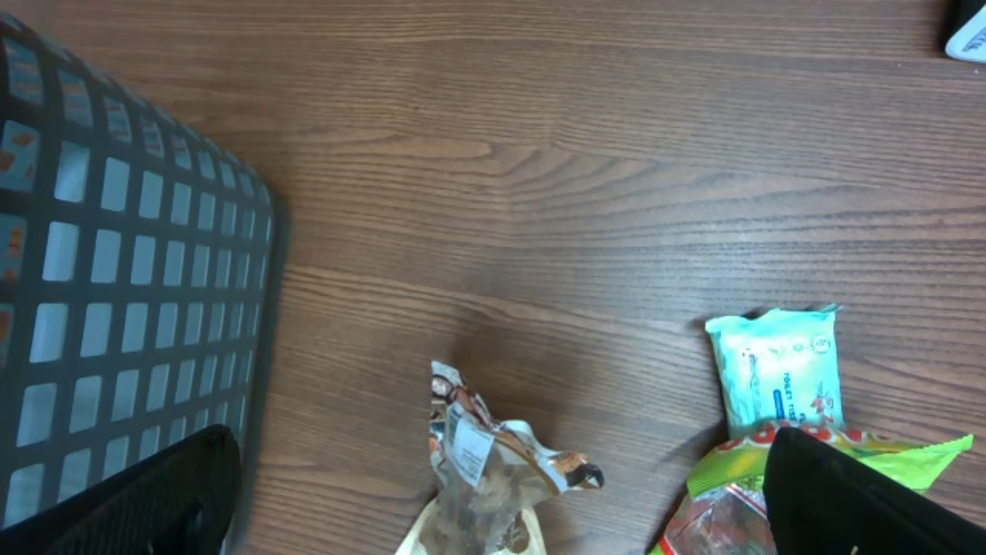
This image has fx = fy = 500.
Could you work out how far sideways the hand needs to shift to line up with the teal packet?
[A] left: 183 mm
[B] right: 183 mm

B

What's the camera depth reading for the teal packet?
[A] 324 mm
[B] 224 mm

A

